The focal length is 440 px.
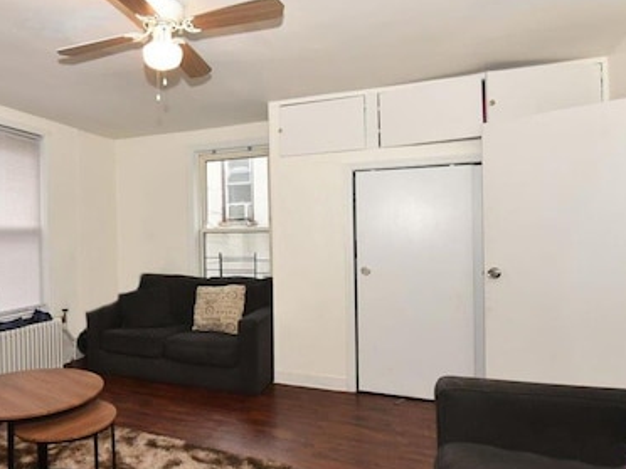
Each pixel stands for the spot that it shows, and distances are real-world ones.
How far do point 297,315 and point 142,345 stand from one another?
1353 mm

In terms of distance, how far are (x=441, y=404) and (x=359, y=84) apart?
2.42 m

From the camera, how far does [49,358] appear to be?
3.52 metres

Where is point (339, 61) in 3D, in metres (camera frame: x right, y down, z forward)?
(0.13, -1.12, 2.95)

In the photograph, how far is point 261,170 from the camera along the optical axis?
435 cm

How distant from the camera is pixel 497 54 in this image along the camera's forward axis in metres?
3.08

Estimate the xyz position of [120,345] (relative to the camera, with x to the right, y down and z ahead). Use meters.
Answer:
(-1.71, 0.98, 3.60)

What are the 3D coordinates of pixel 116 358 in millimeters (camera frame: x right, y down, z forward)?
(-1757, 1110, 3630)

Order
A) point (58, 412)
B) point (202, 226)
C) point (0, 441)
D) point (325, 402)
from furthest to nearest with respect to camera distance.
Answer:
point (202, 226), point (325, 402), point (0, 441), point (58, 412)

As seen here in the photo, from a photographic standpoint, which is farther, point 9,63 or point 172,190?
point 172,190

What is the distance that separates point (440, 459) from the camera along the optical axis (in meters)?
1.73

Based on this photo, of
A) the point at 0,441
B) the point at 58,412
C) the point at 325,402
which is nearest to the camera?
the point at 58,412

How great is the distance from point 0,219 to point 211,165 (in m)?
2.05

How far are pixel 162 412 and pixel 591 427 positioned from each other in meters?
2.42

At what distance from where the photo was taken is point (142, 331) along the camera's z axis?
3667 mm

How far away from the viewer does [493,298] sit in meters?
2.98

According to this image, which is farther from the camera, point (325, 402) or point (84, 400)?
point (325, 402)

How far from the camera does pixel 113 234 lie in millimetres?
4611

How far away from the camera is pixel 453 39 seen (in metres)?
2.78

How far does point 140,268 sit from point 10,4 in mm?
3167

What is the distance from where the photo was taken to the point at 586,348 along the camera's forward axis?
109 inches

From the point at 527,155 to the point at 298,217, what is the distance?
5.36 ft

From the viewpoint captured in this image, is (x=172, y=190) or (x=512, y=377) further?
(x=172, y=190)
